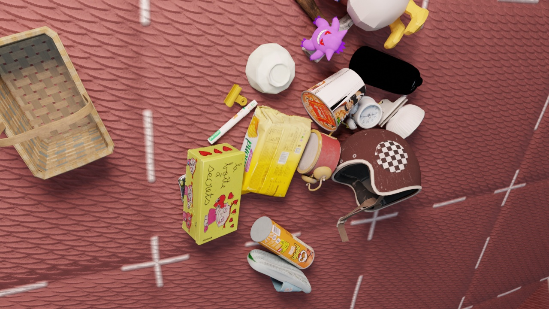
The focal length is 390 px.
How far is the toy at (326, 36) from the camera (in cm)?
85.7
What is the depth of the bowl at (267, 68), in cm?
89.4
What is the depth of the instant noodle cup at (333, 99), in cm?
97.1
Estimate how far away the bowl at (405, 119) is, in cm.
110.5
